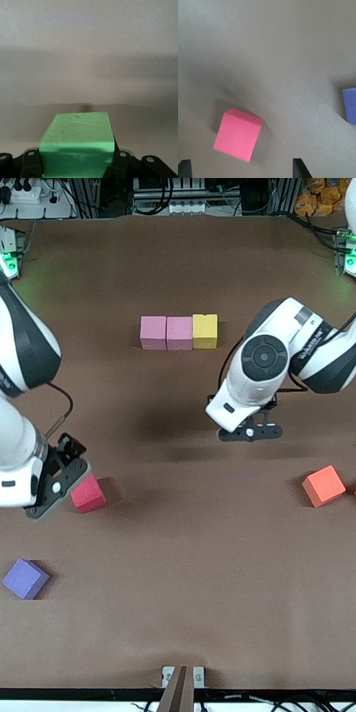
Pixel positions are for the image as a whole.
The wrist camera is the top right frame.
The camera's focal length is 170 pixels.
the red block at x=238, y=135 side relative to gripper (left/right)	Left
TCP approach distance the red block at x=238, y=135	9.4 centimetres
